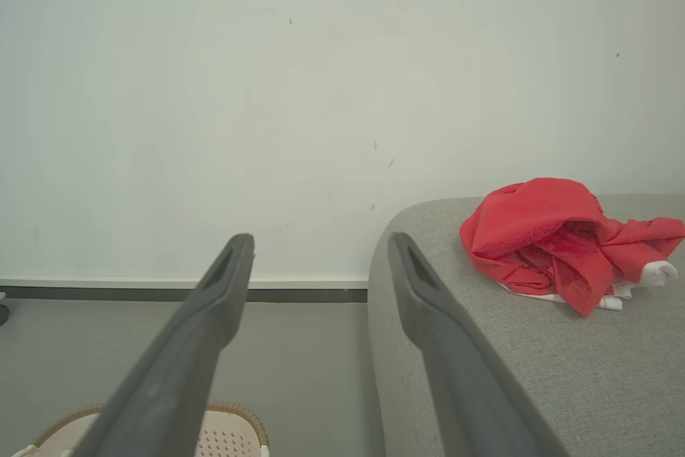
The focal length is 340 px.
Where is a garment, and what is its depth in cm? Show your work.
Position in the image: (554, 238)
Edges: (552, 301), (588, 190)
Size in pixels = sqrt((588 - 552)^2 + (301 - 190)^2) = 117 px
Actual size: about 10.9 cm
Depth = focal length * actual size / size in pixels = 340 * 10.9 / 117 = 31.7 cm
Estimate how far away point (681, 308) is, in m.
0.282
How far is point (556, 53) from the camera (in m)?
0.553
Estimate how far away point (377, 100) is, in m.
0.601
